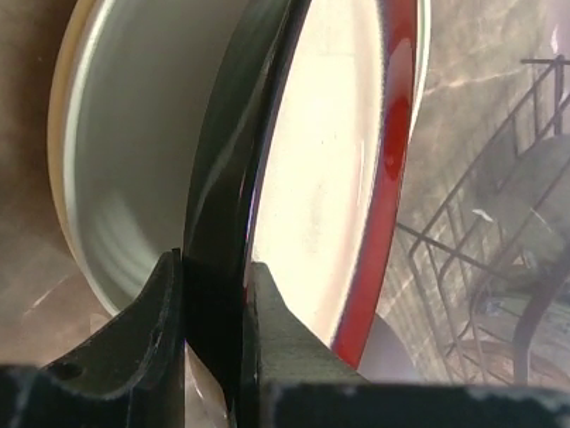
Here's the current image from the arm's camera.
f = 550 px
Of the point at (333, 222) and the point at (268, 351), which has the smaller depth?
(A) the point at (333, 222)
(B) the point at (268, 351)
(B)
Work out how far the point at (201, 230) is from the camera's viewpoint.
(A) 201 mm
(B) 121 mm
(B)
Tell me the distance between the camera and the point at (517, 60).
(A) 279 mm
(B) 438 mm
(B)
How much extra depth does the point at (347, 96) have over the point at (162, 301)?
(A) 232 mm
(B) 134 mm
(B)
